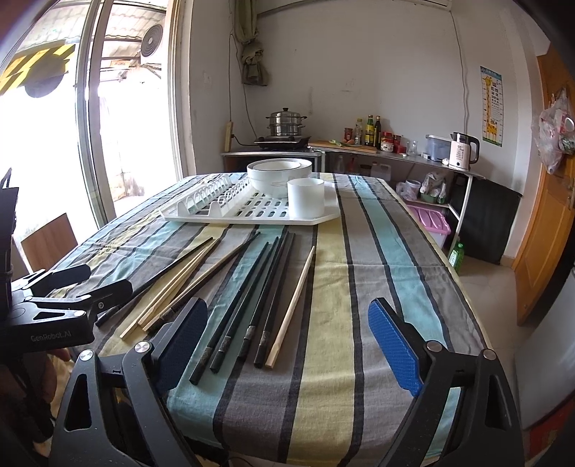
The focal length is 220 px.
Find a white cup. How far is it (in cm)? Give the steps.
Position in the image: (306, 193)
Endpoints: (288, 199), (324, 198)
Span in the image = √((324 - 288)² + (199 - 198)²) = 36 px
True span ≈ 6.4 cm
Distance = focal length · true span / span in the image = 220 · 6.4 / 36 = 39.1 cm
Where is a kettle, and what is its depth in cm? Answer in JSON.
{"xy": [460, 156], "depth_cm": 95.7}
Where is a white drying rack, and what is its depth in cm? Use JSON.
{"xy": [226, 206], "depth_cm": 43.7}
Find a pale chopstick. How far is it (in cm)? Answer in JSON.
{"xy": [272, 357], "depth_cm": 17.1}
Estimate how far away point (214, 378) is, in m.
0.152
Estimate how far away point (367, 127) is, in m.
1.440
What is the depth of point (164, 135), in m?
1.208
